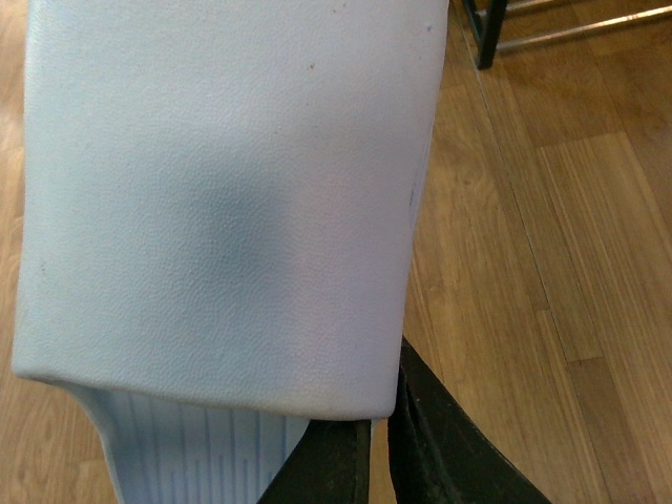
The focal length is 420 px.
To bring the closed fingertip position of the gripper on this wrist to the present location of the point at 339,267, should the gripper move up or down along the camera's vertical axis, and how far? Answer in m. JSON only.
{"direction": "up", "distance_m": 0.020}

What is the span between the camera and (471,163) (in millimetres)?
522

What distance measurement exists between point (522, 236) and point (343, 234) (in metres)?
0.47

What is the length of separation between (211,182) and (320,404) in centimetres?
3.9

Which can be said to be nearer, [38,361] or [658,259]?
[38,361]

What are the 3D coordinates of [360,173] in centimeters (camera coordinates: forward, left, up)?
(6.8, -0.4, 1.4)

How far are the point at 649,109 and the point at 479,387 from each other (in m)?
0.40

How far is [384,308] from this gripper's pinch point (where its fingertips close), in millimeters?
30

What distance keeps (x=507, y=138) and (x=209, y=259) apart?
1.770ft

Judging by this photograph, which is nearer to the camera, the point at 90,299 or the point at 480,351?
the point at 90,299

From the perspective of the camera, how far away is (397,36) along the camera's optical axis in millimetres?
70

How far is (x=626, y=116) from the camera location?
1.670 feet

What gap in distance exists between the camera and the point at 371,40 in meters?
0.07

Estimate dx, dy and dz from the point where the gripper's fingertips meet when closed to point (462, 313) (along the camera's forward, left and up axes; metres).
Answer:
(0.360, -0.131, -0.040)

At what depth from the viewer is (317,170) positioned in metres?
0.07

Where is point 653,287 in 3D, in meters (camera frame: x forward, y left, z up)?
(0.438, -0.336, -0.031)

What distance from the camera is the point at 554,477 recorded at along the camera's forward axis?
0.40m

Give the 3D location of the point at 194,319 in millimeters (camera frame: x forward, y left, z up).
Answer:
(64, 22, -9)

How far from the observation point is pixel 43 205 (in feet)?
0.23

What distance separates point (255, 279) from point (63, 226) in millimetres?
33

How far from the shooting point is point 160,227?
2.53 inches

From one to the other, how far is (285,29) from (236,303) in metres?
0.04

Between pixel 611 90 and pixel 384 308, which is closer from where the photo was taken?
pixel 384 308

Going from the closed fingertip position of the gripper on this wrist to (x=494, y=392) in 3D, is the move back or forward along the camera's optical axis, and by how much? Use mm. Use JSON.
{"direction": "forward", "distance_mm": 327}

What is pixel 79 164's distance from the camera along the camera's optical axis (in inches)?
2.62
